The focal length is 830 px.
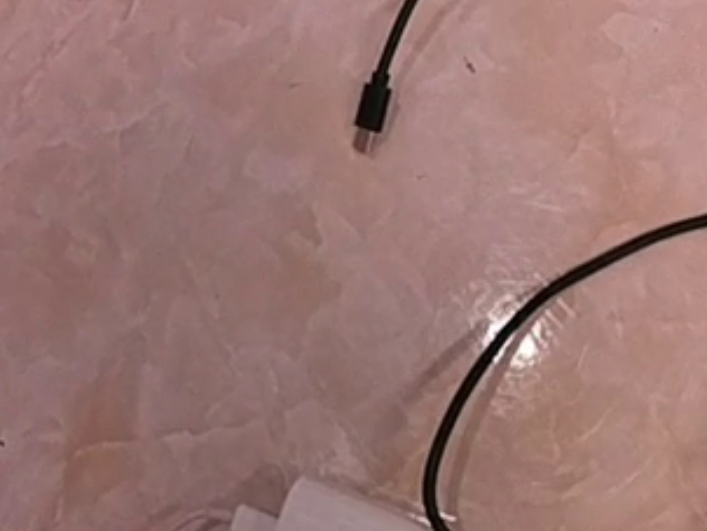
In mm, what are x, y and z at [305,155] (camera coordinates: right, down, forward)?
(-16, -37, 276)

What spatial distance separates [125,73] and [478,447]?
0.191 metres

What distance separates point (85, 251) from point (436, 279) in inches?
5.10

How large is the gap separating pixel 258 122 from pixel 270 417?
0.333 feet

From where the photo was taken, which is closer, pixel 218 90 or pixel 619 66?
pixel 619 66

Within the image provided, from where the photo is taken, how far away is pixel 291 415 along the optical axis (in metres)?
0.256

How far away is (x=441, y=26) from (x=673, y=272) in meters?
0.112

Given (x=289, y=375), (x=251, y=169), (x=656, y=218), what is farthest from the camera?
(x=251, y=169)

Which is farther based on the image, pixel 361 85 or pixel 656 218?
pixel 361 85

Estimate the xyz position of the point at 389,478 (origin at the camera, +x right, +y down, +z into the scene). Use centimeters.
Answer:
(1.1, 6.4, 24.3)

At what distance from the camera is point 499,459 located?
9.28 inches

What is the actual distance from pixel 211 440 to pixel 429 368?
7.5cm

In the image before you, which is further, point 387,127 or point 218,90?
point 218,90

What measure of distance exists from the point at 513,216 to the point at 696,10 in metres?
0.095

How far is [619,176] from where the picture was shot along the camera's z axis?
24.6 centimetres

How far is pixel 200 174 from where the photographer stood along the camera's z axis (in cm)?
28.6

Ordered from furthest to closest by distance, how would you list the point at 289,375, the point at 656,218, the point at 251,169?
the point at 251,169, the point at 289,375, the point at 656,218

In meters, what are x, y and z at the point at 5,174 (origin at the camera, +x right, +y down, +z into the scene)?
(-0.139, -0.039, 0.312)

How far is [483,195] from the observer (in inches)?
10.08

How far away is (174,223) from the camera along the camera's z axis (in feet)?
0.932

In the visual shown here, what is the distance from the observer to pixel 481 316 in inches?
9.73

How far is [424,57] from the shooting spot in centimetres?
27.3

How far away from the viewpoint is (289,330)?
0.263 metres
